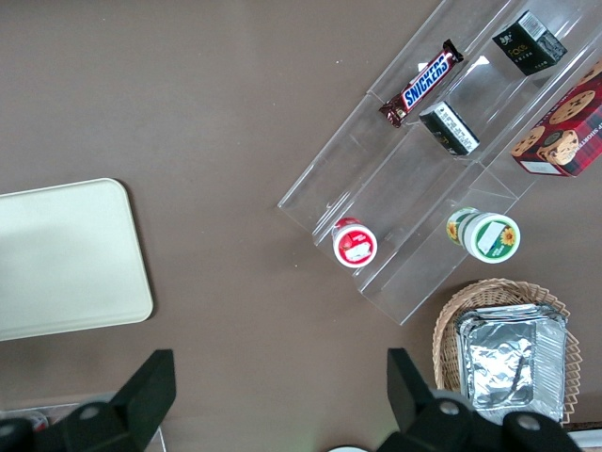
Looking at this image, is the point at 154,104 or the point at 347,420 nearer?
the point at 154,104

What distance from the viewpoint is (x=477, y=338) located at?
0.583 metres

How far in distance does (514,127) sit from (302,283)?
399mm

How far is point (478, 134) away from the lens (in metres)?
0.574

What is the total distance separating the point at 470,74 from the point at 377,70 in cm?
13.8

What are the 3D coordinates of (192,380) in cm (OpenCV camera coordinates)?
(-20.8, 28.7, 68.2)

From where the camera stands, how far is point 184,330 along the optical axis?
66.4 cm

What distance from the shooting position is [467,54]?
54.9 centimetres

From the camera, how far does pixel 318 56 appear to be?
573mm

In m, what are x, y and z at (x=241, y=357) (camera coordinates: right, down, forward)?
(-0.117, 0.241, 0.670)

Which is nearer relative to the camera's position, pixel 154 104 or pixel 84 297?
pixel 154 104

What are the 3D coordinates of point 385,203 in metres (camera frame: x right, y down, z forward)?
(0.128, -0.032, 0.612)

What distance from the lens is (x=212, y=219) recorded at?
626mm

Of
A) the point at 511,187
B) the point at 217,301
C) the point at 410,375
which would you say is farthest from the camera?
the point at 217,301

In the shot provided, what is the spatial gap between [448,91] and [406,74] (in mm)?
124

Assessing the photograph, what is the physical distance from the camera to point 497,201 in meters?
0.563

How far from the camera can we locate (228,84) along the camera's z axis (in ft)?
1.914

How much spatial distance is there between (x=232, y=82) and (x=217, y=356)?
0.469 meters

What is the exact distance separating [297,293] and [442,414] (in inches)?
21.85

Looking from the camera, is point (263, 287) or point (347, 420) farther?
point (347, 420)

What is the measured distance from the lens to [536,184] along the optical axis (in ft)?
1.988

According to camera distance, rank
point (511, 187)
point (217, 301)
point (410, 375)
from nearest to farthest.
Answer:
point (410, 375)
point (511, 187)
point (217, 301)

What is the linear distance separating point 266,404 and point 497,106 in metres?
0.637
